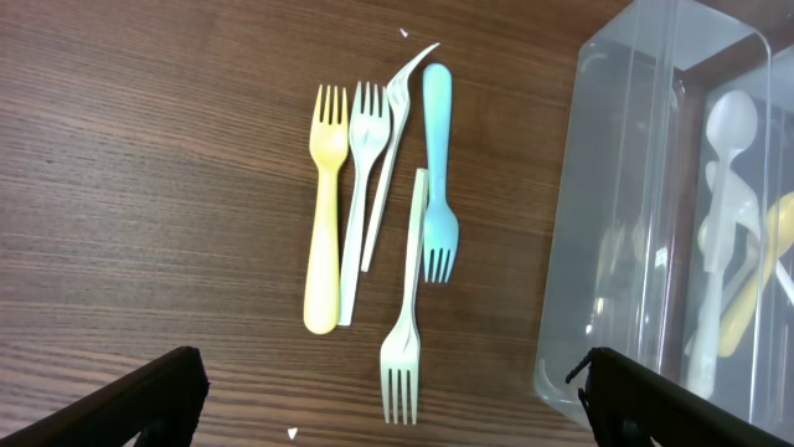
the yellow spoon located at <737, 317> side-to-side offset from the fingertips:
right by 29.4 cm
Euclidean distance to the container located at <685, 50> from fingertips:
37.3 cm
lateral correction for the yellow fork located at <329, 124>:
left
the blue handle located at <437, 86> left or right of hand:
right
